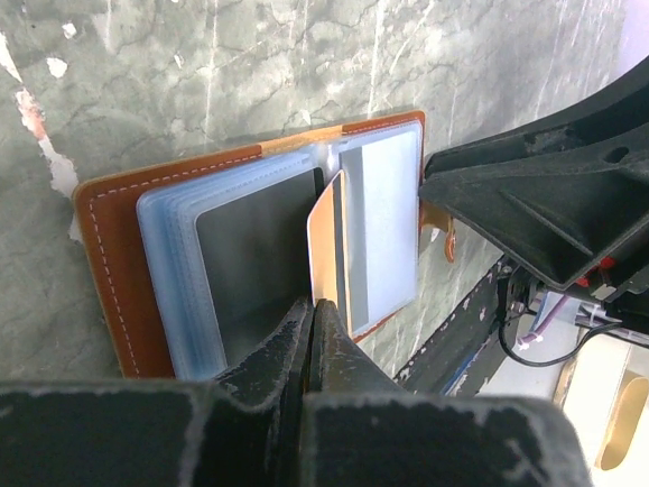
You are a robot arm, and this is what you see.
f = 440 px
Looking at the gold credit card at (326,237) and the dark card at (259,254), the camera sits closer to the dark card.
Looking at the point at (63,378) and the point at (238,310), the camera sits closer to the point at (63,378).
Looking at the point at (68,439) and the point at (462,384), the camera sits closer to the point at (68,439).
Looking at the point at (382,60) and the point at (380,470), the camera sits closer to the point at (380,470).
